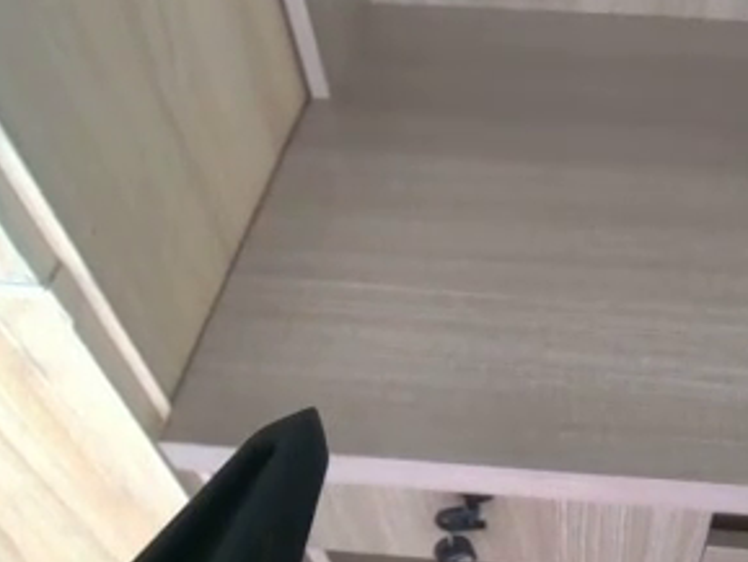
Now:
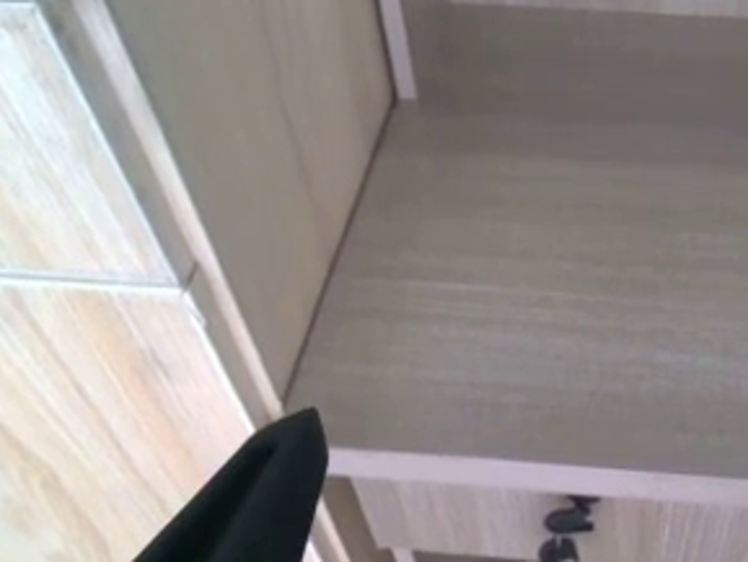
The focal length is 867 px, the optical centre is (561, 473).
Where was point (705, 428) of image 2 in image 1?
[591, 425]
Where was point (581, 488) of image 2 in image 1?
[472, 486]
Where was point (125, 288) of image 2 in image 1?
out of view
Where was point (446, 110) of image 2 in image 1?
[359, 109]
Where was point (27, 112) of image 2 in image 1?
out of view
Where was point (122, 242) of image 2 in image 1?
out of view
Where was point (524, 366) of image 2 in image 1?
[415, 364]
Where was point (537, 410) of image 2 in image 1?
[424, 408]
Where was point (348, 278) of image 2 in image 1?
[247, 277]
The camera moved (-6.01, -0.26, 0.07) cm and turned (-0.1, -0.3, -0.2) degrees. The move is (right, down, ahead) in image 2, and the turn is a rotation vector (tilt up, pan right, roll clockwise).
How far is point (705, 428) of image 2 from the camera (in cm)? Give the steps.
Same point in image 1: (591, 425)
Lens distortion: small
Without the rotation = (591, 425) rotated by (0.1, 0.3, 0.2) degrees = (596, 424)
Disparity in x = 596 - 705 = -109 px
Pixels from centre = 596 - 561 = 35 px
Depth = (focal length * move right - pixels from centre * move ahead) / disparity = (867 * (-6.01) - 35 * 0.07) / (-109) = (-5210.67 - 2.45) / (-109) = -5213.12 / (-109) = 47.8 cm
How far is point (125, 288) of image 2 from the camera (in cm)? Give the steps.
Same point in image 1: out of view, so can't triangulate
Estimated depth ~ 38.5 cm
